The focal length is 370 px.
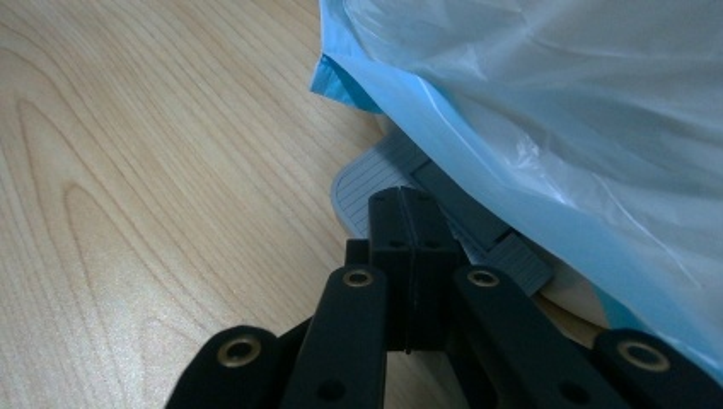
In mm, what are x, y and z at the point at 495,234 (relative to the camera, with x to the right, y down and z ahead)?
(34, 8, 94)

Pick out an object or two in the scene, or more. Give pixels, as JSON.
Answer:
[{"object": "pedal", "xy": [375, 183]}]

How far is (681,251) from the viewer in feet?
0.199

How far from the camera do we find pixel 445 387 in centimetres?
10.4

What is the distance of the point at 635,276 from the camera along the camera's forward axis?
0.206 feet

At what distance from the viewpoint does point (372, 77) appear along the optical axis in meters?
0.089

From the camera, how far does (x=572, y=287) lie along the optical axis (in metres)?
0.094

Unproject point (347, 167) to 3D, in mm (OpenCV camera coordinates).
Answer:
(-5, -12, 128)

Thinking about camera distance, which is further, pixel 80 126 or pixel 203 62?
pixel 203 62

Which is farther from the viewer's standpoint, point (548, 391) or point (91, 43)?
point (91, 43)

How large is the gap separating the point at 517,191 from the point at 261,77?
0.400 ft

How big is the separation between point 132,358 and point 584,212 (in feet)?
0.388

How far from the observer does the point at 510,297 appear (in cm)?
6.5

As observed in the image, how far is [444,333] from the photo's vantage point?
78 millimetres

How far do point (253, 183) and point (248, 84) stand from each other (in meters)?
0.050

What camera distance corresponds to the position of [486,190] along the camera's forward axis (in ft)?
0.243

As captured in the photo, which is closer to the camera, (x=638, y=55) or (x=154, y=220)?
(x=638, y=55)

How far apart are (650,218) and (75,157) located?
168mm
